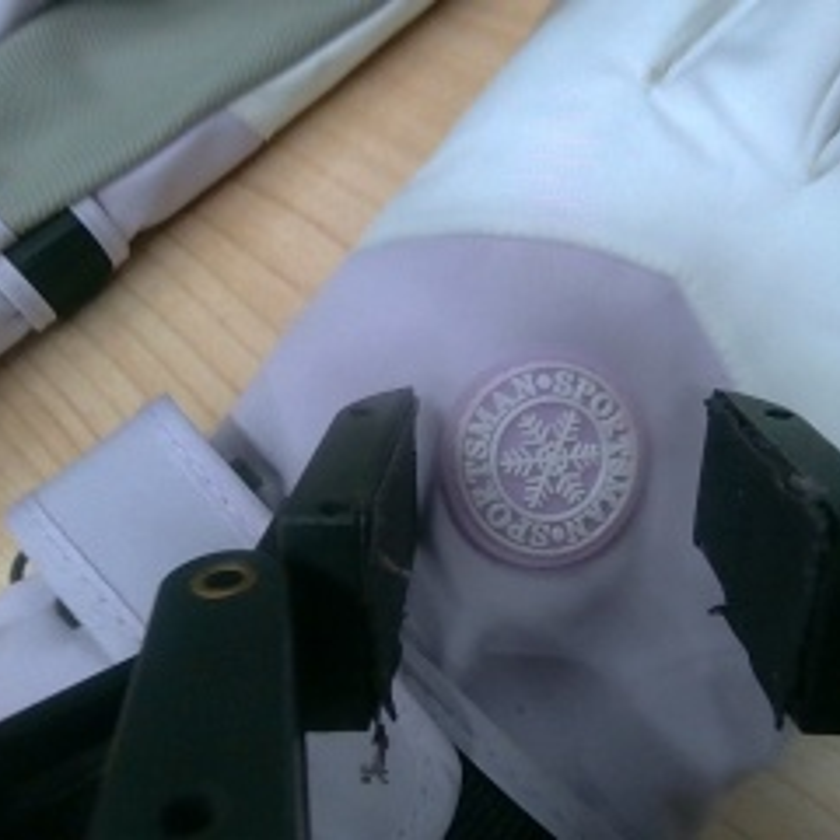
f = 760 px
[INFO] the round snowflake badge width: 2.3 centimetres
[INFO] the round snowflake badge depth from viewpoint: 9.3 centimetres
